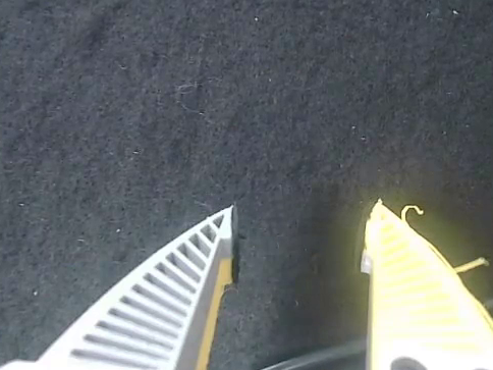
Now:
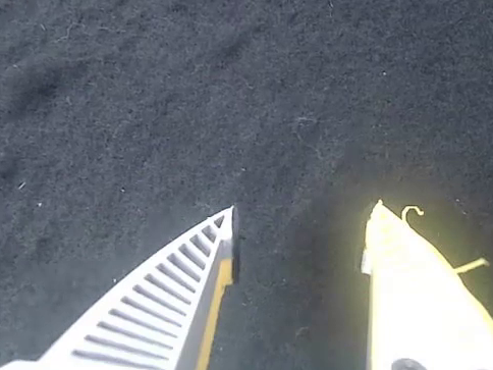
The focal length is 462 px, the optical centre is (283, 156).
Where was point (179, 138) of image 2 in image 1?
[66, 137]
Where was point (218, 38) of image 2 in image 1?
[81, 25]
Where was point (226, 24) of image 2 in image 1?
[86, 9]
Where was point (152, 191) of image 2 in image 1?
[51, 197]
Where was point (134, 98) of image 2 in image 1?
[11, 109]
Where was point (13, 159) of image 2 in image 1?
out of view
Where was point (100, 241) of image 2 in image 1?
[11, 260]
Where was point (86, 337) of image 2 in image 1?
on the gripper
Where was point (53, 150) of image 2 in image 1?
out of view
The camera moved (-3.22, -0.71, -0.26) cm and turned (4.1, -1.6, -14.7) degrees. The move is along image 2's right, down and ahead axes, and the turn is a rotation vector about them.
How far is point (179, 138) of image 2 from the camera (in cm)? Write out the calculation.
In image 1: (66, 137)
Lens distortion: small
With the camera's turn undone = (66, 137) rotated by (-4.1, 1.6, 14.7) degrees = (90, 118)
Disparity in x = 90 - 179 = -89 px
Pixels from centre = 90 - 283 = -193 px
Depth = (focal length * move right - pixels from centre * move ahead) / disparity = (462 * (-3.22) - (-193) * (-0.26)) / (-89) = (-1487.64 - 50.18) / (-89) = -1537.82 / (-89) = 17.3 cm
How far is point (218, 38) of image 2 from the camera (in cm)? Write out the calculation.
In image 1: (81, 25)
Lens distortion: small
With the camera's turn undone = (81, 25) rotated by (-4.1, 1.6, 14.7) degrees = (134, 17)
Disparity in x = 134 - 218 = -84 px
Pixels from centre = 134 - 283 = -149 px
Depth = (focal length * move right - pixels from centre * move ahead) / disparity = (462 * (-3.22) - (-149) * (-0.26)) / (-84) = (-1487.64 - 38.74) / (-84) = -1526.38 / (-84) = 18.2 cm
